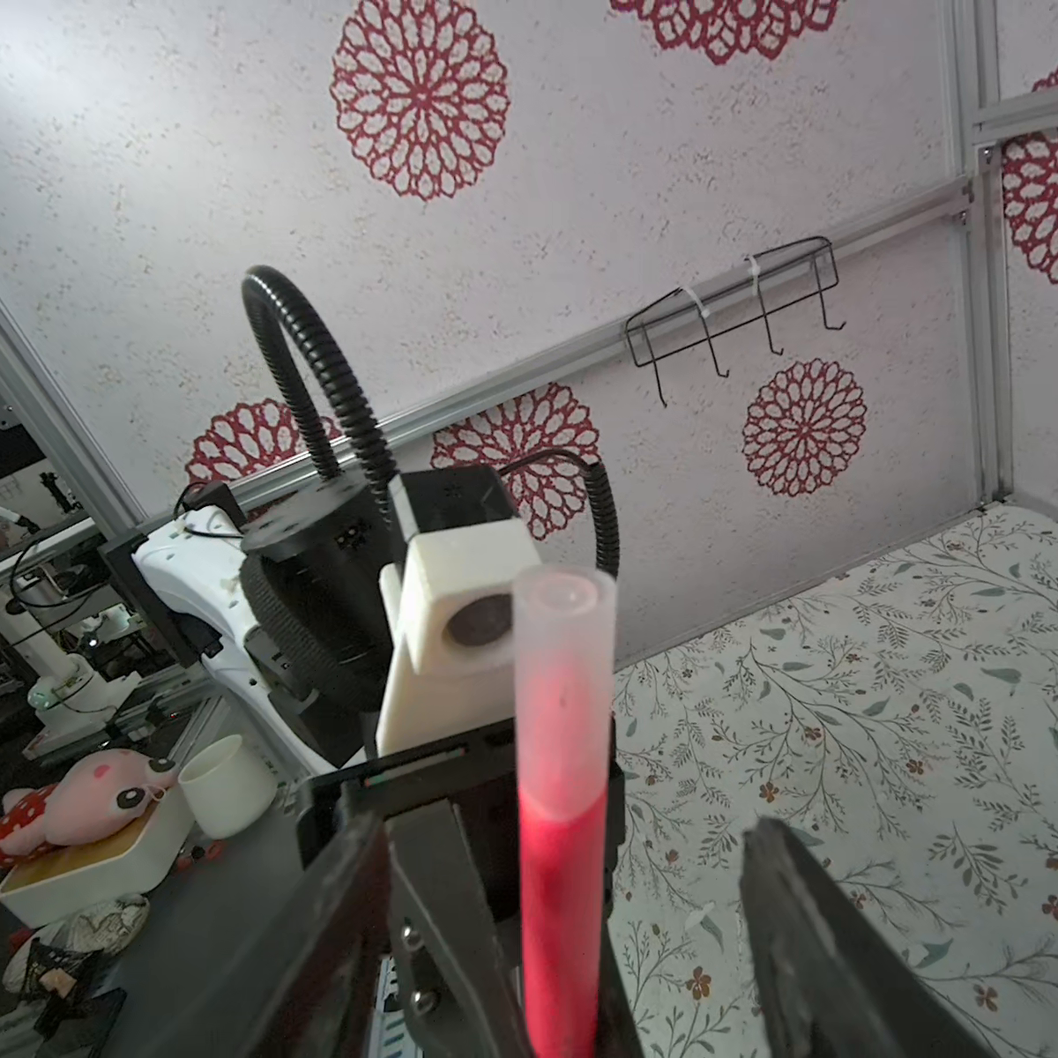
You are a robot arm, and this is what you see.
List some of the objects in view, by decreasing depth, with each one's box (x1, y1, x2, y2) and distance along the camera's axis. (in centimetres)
1. white cup: [178, 734, 277, 838], 73.1 cm
2. black wire hook rack: [623, 236, 846, 407], 65.9 cm

